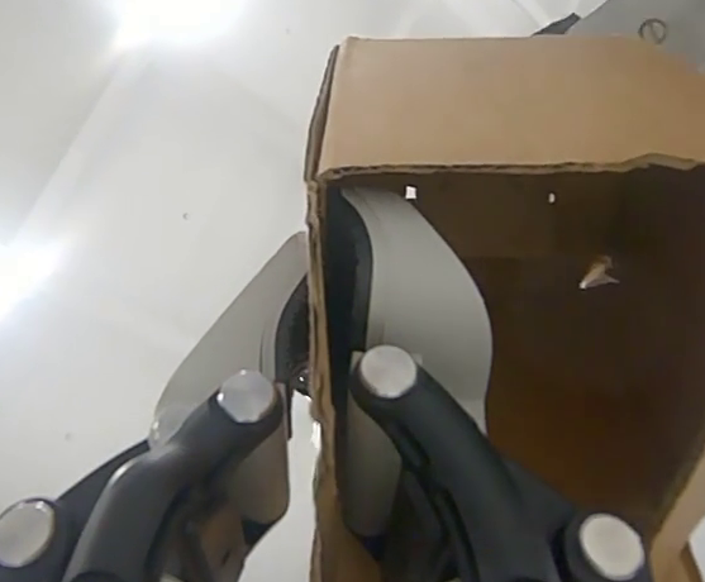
Query: How far does the camera sit from point (147,67)?
Result: 3.45 metres
Query: Where along the depth axis is point (538,514), counting from the camera?
Result: 0.08 metres
Query: I want to know how far point (249,210) is from the camera.
Result: 3.74 metres
Query: the depth at point (644,382)?
Result: 0.16 metres
